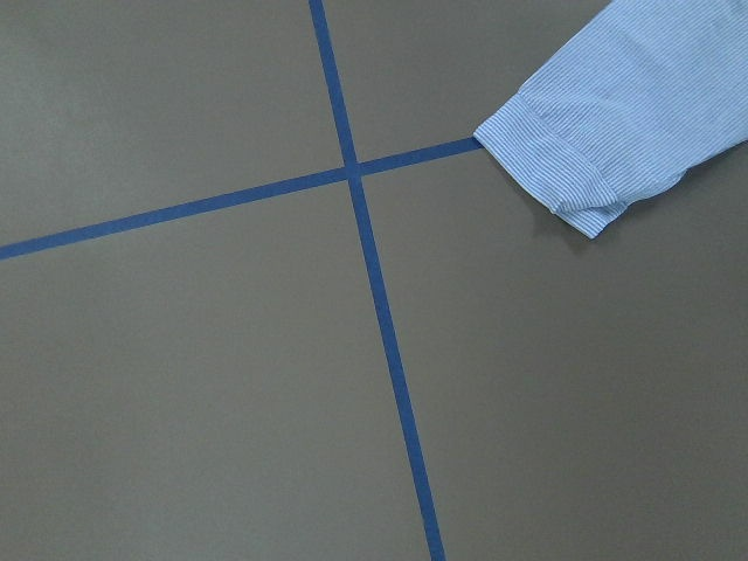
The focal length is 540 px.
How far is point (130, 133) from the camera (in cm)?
41.2
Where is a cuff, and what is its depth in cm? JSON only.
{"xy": [549, 168], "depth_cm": 39.1}
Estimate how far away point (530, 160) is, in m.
0.396
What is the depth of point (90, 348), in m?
0.404
